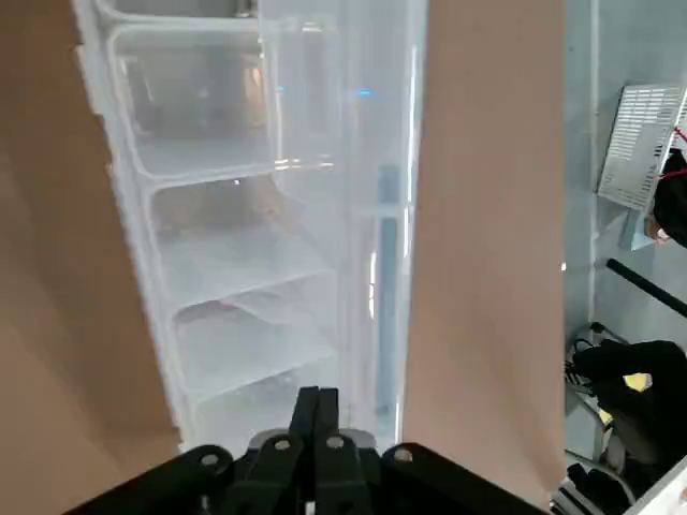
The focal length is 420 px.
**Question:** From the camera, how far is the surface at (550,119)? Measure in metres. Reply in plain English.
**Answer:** The surface at (550,119) is at a depth of 0.384 metres.

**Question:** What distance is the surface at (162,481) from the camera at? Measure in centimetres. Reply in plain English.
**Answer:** The surface at (162,481) lies at roughly 9.4 centimetres from the camera.

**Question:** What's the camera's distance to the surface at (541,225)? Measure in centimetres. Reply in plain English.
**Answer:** Seen from the camera, the surface at (541,225) lies at a depth of 43.9 centimetres.

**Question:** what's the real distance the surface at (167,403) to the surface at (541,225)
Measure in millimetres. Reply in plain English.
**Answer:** Between the surface at (167,403) and the surface at (541,225), the distance is 393 millimetres.

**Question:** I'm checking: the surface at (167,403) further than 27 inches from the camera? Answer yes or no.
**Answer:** No

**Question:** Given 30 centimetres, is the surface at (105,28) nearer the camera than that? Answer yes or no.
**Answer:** Yes

